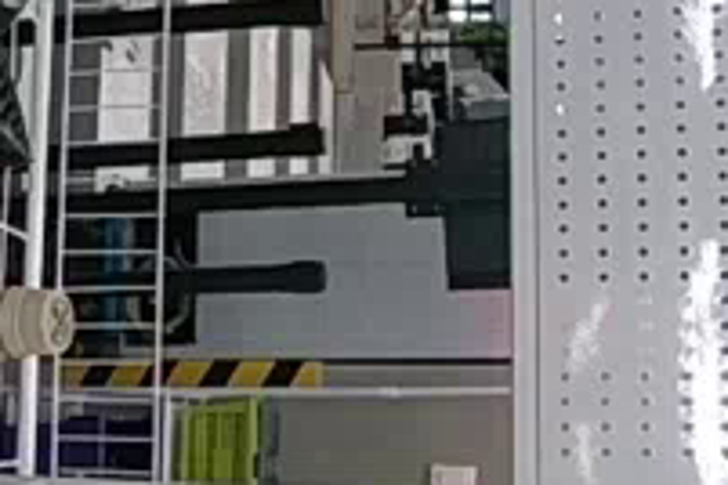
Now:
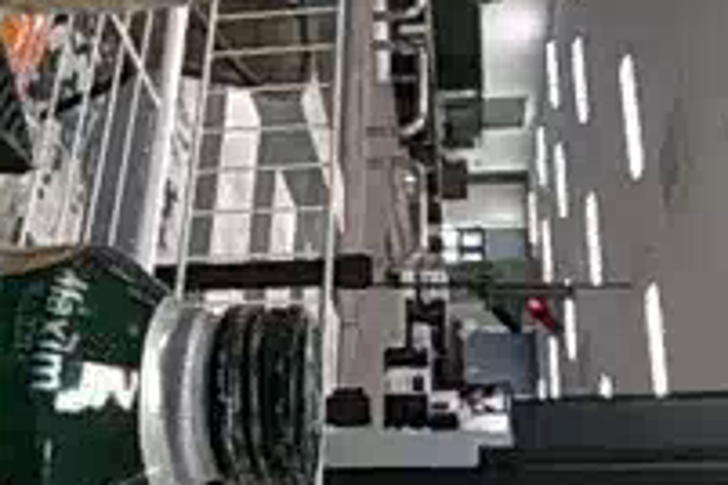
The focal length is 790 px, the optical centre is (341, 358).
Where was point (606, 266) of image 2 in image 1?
hidden
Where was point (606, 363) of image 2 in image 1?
hidden
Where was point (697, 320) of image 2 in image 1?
hidden
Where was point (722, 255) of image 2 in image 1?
out of view
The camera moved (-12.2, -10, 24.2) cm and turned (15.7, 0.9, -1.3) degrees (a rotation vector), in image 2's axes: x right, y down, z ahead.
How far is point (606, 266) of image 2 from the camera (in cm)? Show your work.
Match in image 1: hidden, so can't triangulate
Depth ≈ 743.1 cm
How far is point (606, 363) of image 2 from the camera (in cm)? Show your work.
Match in image 1: hidden, so can't triangulate
Depth ≈ 743.1 cm
